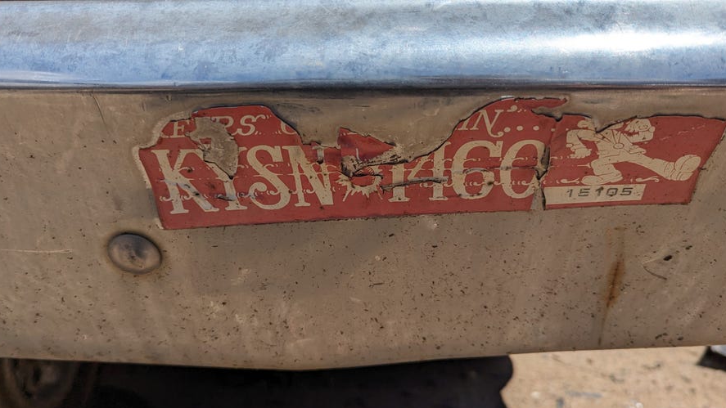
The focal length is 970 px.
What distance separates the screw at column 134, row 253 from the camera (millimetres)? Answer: 481 mm or so.
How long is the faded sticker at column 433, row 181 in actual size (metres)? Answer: About 0.264 m, I think.
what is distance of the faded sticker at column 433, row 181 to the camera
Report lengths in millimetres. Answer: Looks like 460 mm.
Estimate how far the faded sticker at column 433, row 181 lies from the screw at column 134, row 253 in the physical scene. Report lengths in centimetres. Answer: Close to 15.3 cm.
